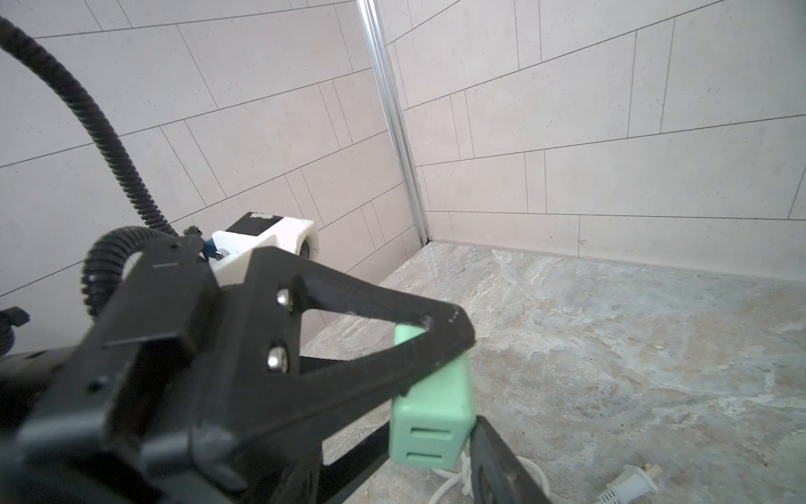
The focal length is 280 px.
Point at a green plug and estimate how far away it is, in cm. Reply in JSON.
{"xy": [432, 422], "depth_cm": 8.8}
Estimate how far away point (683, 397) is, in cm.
30.5
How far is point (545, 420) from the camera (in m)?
0.330
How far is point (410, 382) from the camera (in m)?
0.089
